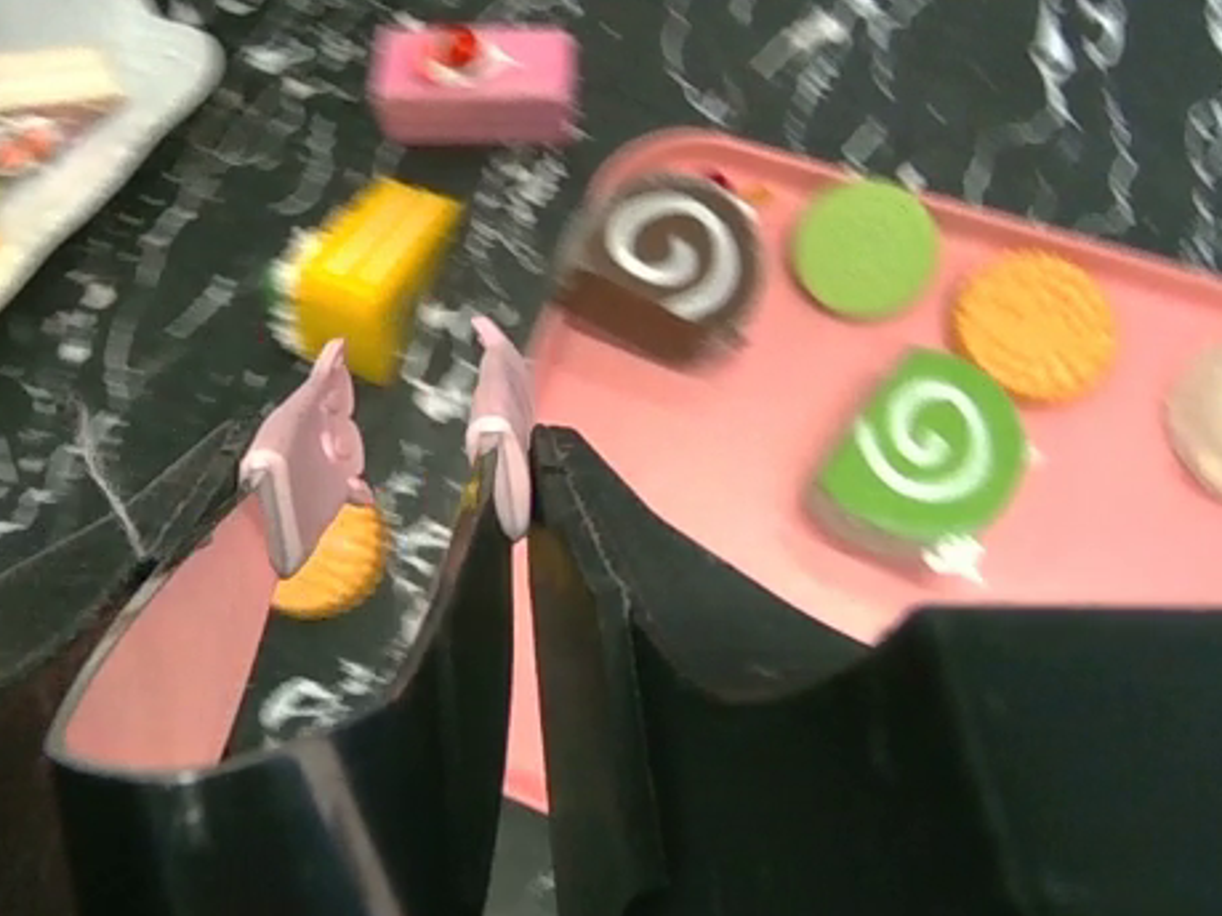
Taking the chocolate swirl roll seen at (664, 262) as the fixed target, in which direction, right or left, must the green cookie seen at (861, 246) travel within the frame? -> left
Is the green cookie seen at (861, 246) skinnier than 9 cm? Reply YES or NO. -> YES
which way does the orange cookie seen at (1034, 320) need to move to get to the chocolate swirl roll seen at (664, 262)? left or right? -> left
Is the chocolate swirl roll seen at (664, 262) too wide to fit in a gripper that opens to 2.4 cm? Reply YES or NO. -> YES
